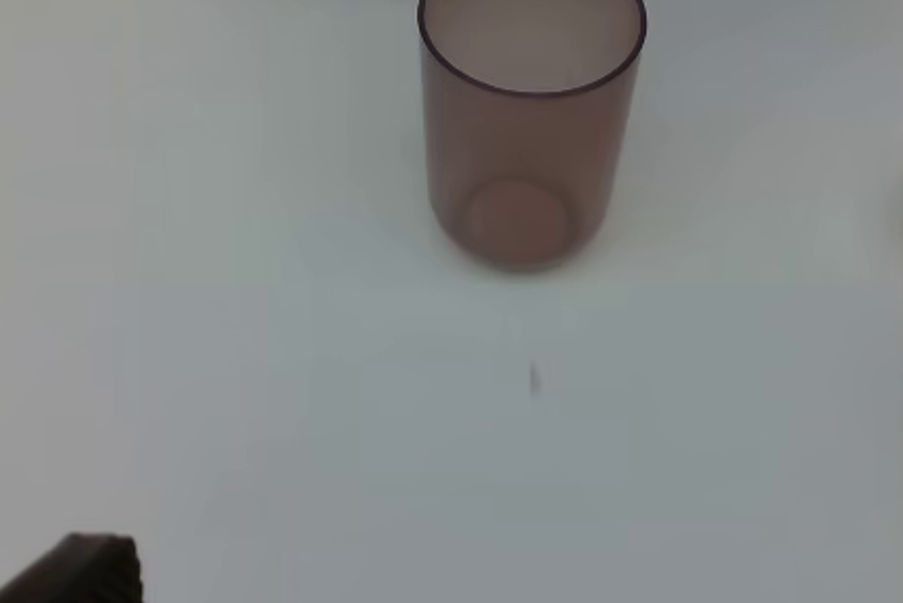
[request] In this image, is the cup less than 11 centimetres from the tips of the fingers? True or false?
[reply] False.
